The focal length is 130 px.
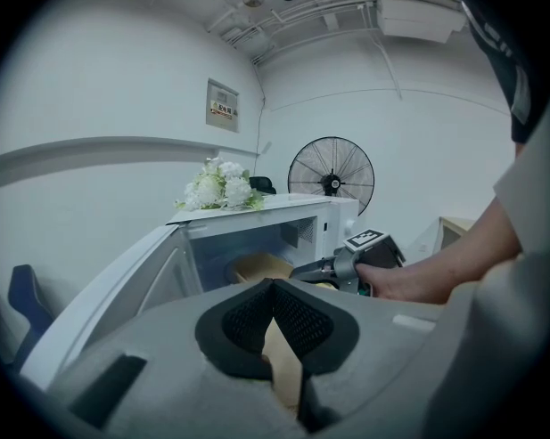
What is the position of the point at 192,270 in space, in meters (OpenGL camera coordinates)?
(-0.145, -0.091, -0.208)

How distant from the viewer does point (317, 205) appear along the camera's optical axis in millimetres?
314

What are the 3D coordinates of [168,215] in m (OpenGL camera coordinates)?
(-0.958, 0.032, -1.014)

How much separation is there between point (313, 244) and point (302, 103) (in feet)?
6.25

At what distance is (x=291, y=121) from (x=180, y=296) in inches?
79.23

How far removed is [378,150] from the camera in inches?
45.59

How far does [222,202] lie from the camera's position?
0.810 ft

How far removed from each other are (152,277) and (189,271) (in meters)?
0.12

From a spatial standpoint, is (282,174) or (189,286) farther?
(282,174)

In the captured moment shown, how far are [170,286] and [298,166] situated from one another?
1.13 metres

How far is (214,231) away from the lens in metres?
0.21

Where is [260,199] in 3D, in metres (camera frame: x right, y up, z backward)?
(-0.025, 0.036, -0.233)

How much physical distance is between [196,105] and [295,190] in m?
1.23

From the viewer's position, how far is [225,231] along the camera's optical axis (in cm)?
22.3

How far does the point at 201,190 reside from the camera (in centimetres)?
23.7

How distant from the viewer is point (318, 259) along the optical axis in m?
0.37

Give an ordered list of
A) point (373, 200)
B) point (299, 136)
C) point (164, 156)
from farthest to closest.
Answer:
1. point (299, 136)
2. point (373, 200)
3. point (164, 156)

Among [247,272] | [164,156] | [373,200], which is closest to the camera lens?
[247,272]

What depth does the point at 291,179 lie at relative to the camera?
1107mm

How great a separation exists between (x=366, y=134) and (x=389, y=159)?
1.203ft

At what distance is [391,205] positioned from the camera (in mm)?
1229

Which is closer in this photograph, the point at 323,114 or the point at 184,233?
the point at 184,233

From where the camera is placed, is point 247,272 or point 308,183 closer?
point 247,272
